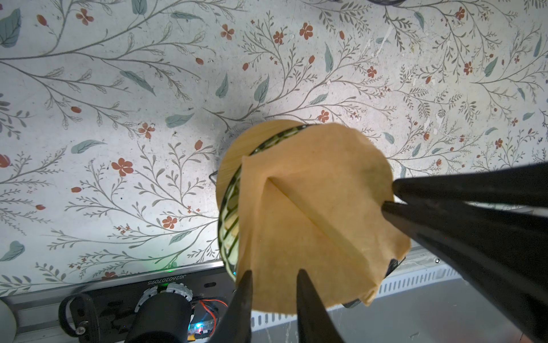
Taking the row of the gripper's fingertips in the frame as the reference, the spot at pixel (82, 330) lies below it.
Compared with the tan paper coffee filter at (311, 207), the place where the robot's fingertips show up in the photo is lower.
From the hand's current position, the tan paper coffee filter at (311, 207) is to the right.
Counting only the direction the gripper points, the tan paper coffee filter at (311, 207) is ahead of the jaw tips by 2.0 inches.
